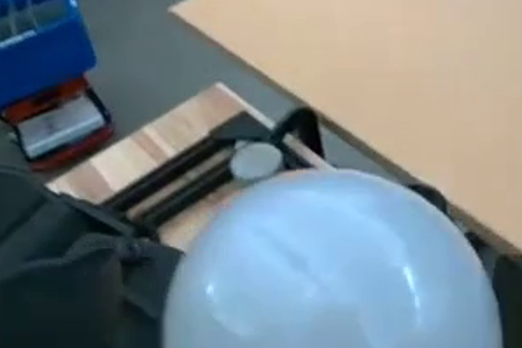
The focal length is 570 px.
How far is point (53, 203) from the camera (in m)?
0.289
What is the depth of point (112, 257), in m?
0.101
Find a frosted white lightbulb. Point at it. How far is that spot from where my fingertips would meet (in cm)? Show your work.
Where the fingertips would meet: at (311, 269), depth: about 10.9 cm
Frosted white lightbulb: at (333, 319), depth: about 8.7 cm
Ahead = object depth - fingertip depth = 8.7 - 10.9 = -2.2 cm
Right of the fingertips: about 0.1 cm
Down from the fingertips: about 0.4 cm
Straight-line distance = sqrt(ahead^2 + right^2 + down^2) = sqrt((-2.2)^2 + 0.1^2 + 0.4^2) = 2.2 cm
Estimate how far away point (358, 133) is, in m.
0.702
